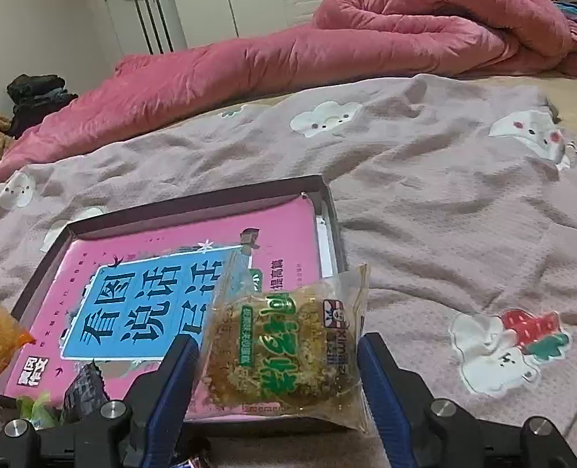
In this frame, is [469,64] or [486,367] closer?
[486,367]

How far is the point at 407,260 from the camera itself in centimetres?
24.6

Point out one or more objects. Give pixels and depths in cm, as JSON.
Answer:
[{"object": "green-labelled cake", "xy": [284, 348], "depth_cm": 10.5}, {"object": "rolled pink quilt", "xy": [341, 47], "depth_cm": 64.8}, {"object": "pink patterned bedspread", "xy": [483, 223], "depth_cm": 25.8}]

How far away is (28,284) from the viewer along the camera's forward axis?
279mm

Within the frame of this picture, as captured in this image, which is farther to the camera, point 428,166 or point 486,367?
point 428,166

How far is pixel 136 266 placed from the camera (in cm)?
31.5

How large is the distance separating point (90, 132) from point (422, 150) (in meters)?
0.645

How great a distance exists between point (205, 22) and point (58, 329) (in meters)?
2.570

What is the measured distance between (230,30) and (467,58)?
6.929 feet

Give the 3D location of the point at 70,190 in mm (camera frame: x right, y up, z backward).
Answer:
(-327, 70, -450)

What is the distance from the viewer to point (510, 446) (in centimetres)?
5.9

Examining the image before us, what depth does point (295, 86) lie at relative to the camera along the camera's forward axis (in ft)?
2.273

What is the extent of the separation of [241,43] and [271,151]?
1.421 feet

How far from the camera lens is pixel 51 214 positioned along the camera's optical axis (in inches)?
17.29

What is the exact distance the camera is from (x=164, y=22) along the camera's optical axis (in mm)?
2647

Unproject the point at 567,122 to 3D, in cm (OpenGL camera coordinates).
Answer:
(47.8, 19.8, -43.4)

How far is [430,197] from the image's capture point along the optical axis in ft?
0.911

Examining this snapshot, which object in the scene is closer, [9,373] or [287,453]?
[287,453]
